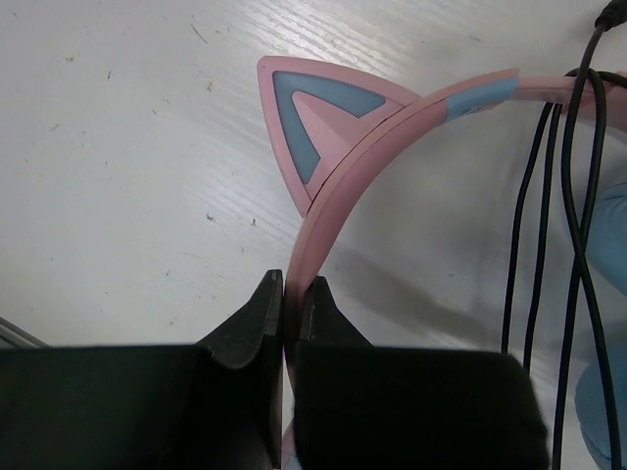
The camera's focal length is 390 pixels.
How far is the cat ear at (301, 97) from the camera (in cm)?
12.4
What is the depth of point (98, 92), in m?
0.204
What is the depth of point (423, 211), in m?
0.187
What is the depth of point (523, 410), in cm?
3.1
